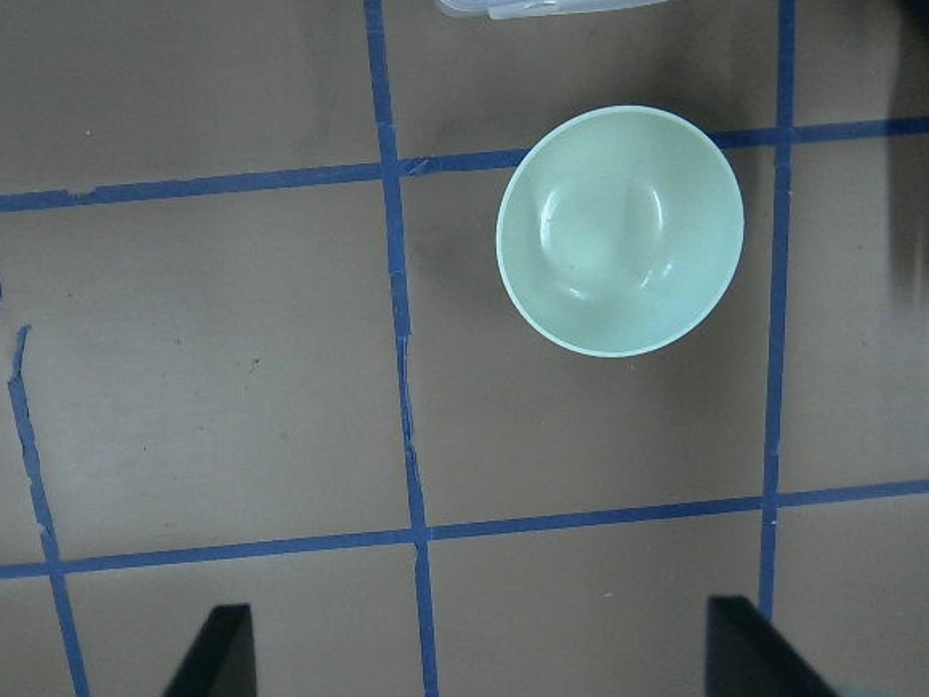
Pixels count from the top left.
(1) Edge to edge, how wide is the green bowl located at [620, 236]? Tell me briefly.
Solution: The estimated width of the green bowl located at [620, 236] is 13.4 centimetres.
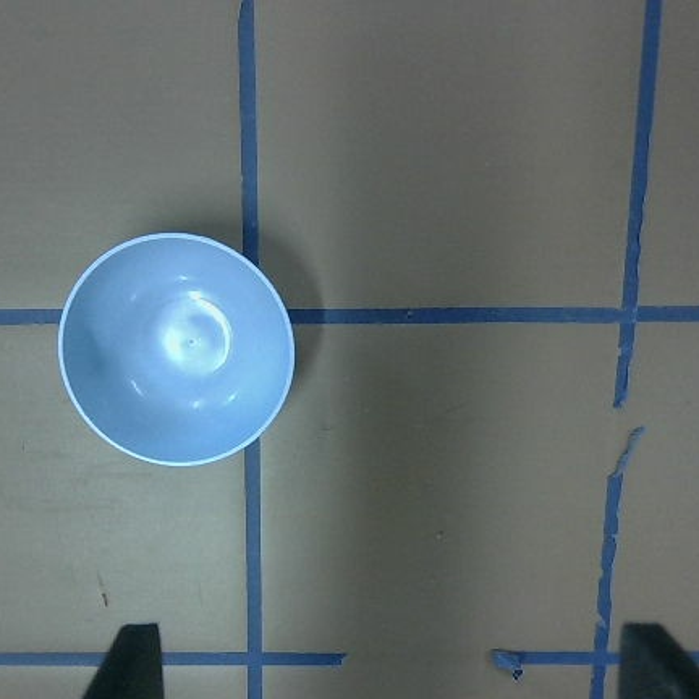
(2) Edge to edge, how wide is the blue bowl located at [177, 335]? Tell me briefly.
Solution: The estimated width of the blue bowl located at [177, 335] is 13.5 centimetres.
